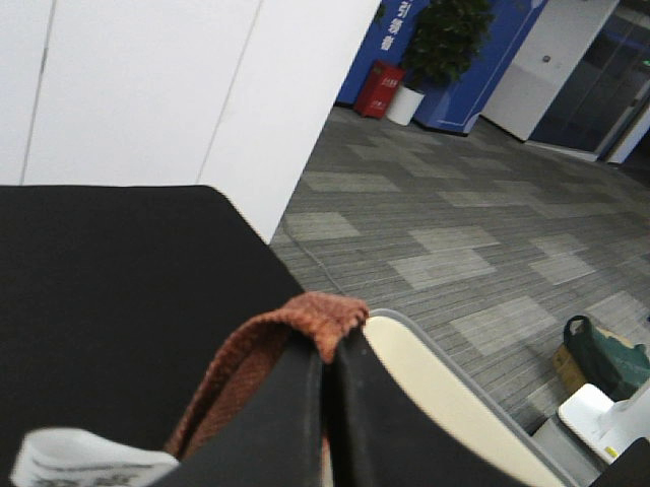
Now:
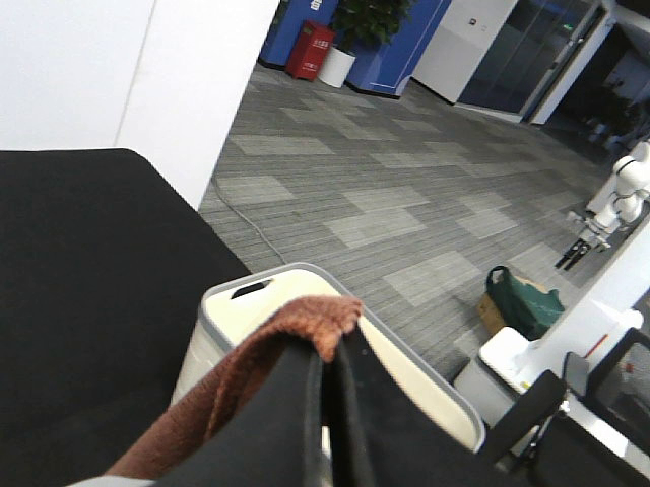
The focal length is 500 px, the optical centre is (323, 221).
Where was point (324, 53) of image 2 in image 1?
[393, 91]
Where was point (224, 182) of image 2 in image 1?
[291, 217]
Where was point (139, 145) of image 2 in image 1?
[219, 182]
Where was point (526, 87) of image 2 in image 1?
[603, 126]
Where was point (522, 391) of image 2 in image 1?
[608, 458]
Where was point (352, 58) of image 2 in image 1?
[421, 96]
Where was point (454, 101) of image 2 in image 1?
[525, 139]
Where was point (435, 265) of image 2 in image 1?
[506, 311]
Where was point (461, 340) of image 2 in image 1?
[535, 395]
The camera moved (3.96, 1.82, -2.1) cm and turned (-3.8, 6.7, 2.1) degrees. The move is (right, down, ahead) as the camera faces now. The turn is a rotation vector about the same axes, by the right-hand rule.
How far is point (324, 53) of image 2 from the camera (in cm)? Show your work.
In image 1: (393, 91)
Lens distortion: small
Corrected for the turn = (393, 91) rotated by (3.8, -6.7, -2.1) degrees = (329, 55)
Parallax in x = 329 − 324 = 5 px, too small to triangulate
Depth ≈ 493.7 cm
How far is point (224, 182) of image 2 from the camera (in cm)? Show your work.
In image 1: (291, 217)
Lens distortion: small
Corrected for the turn = (291, 217) rotated by (3.8, -6.7, -2.1) degrees = (231, 186)
Parallax in x = 231 − 224 = 7 px, too small to triangulate
Depth ≈ 273.6 cm
